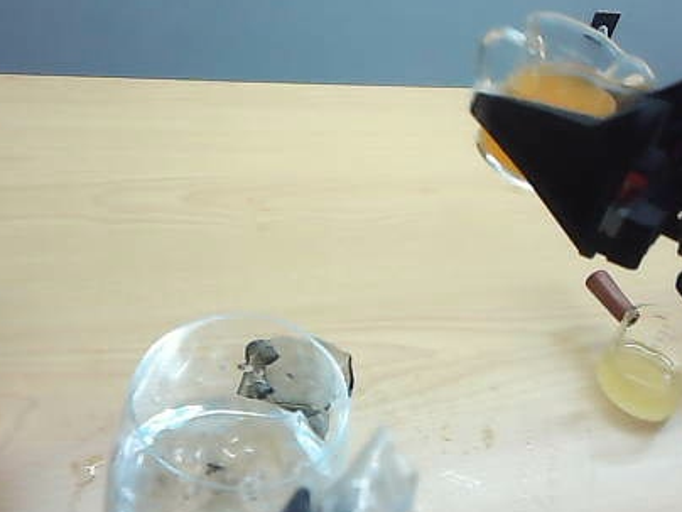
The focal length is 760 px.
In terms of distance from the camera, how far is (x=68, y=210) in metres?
0.587

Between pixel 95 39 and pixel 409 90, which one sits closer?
pixel 409 90

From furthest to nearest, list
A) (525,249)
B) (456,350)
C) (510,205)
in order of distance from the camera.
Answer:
1. (510,205)
2. (525,249)
3. (456,350)

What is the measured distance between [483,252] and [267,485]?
0.433 m

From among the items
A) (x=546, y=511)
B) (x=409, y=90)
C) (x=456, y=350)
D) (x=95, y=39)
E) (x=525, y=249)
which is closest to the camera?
(x=546, y=511)

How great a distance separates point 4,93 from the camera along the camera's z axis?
688 mm

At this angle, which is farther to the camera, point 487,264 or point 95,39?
point 95,39

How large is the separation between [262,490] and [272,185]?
443 millimetres

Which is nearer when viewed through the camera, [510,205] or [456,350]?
[456,350]

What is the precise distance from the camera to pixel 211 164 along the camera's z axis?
0.663 meters

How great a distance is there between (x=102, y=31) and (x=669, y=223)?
171.0 centimetres

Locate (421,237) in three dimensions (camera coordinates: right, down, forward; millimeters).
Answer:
(67, -15, 637)

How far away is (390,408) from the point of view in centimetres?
49.7

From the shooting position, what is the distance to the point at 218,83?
30.22 inches

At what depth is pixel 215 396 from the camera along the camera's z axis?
26.1 cm

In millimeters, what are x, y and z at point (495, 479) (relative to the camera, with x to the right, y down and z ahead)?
(94, 135, 469)

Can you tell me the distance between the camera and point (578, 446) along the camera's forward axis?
49.8cm

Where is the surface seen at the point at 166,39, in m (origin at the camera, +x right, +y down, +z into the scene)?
(-0.415, -0.516, 1.836)

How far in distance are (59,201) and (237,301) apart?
0.534 ft

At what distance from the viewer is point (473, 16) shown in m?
2.070

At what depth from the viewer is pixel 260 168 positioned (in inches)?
26.52

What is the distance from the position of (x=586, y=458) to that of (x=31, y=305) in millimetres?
370

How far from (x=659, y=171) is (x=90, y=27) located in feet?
5.607
